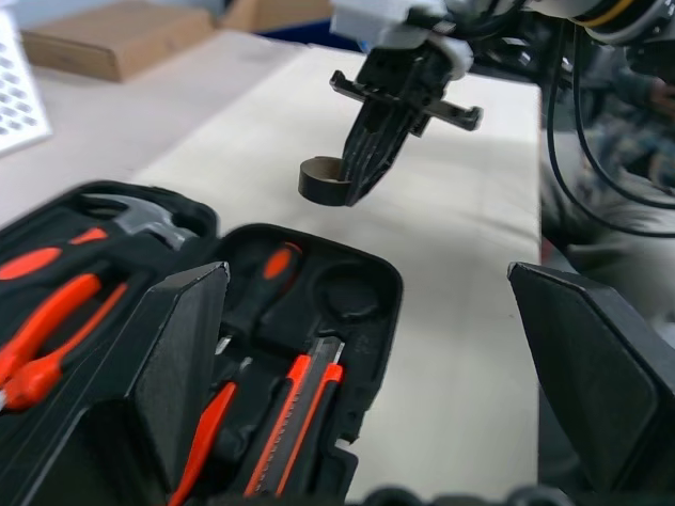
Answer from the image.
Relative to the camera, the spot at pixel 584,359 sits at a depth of 0.073 metres.
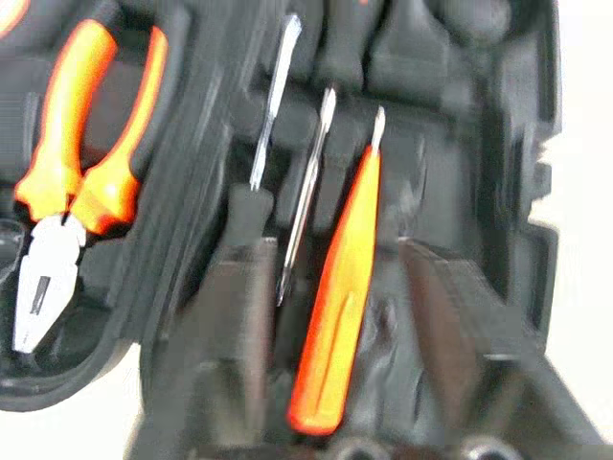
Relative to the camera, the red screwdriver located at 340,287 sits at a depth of 0.137 metres.
